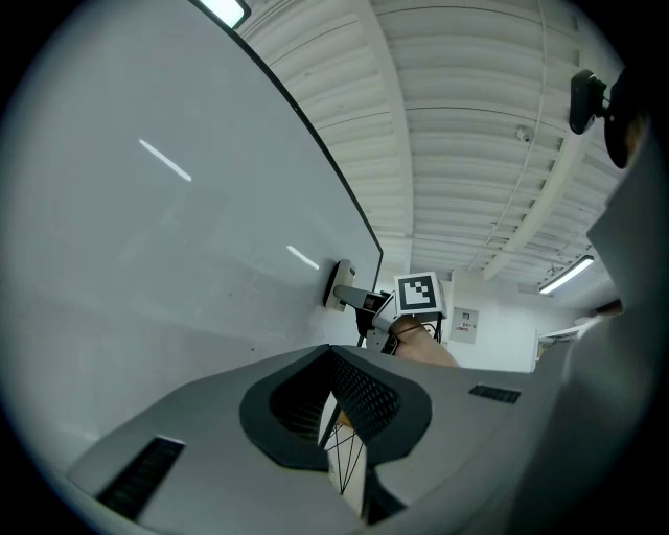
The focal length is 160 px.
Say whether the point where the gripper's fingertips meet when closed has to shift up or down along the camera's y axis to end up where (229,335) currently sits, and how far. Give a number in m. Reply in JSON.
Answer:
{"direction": "down", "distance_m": 0.053}

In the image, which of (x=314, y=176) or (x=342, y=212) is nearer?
(x=314, y=176)

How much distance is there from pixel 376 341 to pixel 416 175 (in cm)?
176.9

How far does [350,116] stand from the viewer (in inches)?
43.42

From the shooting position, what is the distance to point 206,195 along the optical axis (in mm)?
156

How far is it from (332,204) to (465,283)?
3.467m

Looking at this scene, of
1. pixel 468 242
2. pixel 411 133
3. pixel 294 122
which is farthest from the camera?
pixel 468 242

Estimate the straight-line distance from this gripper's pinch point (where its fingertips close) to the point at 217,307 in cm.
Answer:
16.9

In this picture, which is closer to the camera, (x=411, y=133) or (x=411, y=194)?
(x=411, y=133)

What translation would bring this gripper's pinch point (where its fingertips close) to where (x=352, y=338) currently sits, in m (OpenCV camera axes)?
(0.066, 0.205, 0.381)

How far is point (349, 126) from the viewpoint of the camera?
1.200m

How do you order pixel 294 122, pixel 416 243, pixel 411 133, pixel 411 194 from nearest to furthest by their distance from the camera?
pixel 294 122
pixel 411 133
pixel 411 194
pixel 416 243

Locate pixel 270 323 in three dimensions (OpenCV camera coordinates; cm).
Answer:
(-10.0, 10.5, 24.3)

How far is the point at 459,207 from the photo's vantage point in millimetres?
1534

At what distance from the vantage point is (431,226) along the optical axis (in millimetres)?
2018

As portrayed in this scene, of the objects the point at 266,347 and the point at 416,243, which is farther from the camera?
the point at 416,243

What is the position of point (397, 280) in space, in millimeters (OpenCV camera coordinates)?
(111, 34, 249)

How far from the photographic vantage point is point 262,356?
0.756 feet

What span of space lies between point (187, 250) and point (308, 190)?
9.03 inches

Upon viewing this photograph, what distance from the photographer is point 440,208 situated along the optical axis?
1.677 meters

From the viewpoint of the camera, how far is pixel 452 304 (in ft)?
8.162

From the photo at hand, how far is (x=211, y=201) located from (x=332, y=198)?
0.258 metres

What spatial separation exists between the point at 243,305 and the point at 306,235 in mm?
167

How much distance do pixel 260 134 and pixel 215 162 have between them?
0.300 feet

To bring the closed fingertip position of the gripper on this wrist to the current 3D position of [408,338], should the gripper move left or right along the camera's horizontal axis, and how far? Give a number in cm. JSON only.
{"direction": "right", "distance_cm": 11.5}

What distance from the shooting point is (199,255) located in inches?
6.17

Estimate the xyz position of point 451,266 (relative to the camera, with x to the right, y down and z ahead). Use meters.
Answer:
(2.427, 0.135, 2.746)
